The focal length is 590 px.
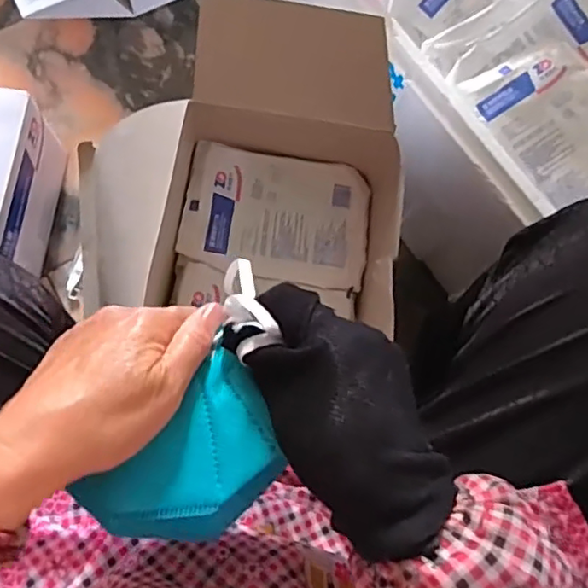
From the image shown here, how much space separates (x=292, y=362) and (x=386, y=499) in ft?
0.24

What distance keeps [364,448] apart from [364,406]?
0.060ft

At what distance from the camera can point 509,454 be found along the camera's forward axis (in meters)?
0.43

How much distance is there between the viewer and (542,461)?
419mm

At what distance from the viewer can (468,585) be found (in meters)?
0.28

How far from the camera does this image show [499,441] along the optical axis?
17.11 inches

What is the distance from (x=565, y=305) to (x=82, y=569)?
14.29 inches

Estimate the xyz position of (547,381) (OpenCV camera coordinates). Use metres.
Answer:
(0.169, 0.056, 0.428)

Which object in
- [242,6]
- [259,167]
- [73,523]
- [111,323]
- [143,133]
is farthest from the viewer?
[259,167]

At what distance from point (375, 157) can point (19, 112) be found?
42.0 cm

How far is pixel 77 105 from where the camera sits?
865 millimetres

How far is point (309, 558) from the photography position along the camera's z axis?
387 millimetres

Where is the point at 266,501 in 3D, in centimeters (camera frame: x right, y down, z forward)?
(-2.1, 14.2, 43.9)

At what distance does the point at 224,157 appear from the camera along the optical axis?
23.42 inches

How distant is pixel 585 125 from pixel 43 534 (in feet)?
1.94

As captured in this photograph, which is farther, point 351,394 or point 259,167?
point 259,167

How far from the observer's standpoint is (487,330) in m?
0.47

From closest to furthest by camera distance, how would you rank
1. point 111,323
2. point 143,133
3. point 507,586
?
point 507,586
point 111,323
point 143,133

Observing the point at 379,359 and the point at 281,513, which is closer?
the point at 379,359

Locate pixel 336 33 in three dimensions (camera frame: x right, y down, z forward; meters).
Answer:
(0.036, -0.220, 0.480)

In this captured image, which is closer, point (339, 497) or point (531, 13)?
point (339, 497)

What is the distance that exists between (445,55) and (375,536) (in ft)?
1.70

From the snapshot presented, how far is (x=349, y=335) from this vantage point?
1.010ft
